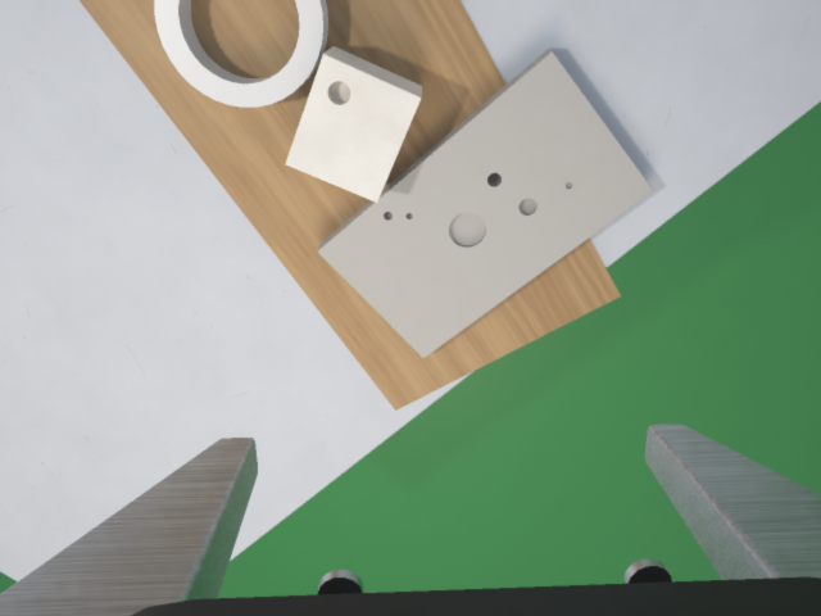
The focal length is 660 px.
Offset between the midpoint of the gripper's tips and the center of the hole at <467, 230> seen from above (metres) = 0.09
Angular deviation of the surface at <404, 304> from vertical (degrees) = 90
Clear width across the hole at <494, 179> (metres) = 0.01
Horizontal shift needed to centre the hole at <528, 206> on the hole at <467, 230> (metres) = 0.05
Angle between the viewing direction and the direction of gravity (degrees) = 27
